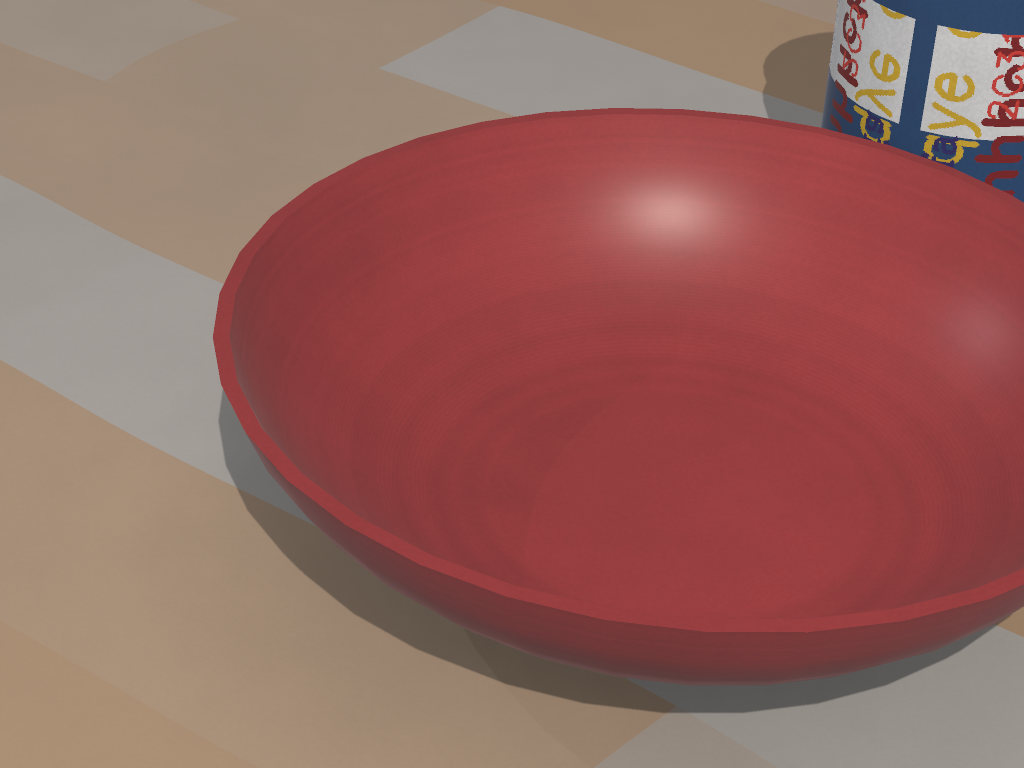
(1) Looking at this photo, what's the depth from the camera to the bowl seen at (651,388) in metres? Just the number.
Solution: 0.435
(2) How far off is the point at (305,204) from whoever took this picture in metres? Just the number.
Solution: 0.413
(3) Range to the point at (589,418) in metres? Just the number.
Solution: 0.425
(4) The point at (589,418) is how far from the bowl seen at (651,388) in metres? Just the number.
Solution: 0.018
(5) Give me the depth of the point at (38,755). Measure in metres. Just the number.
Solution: 0.344
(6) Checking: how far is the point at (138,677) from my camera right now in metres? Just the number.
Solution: 0.361
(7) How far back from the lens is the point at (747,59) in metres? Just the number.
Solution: 0.584
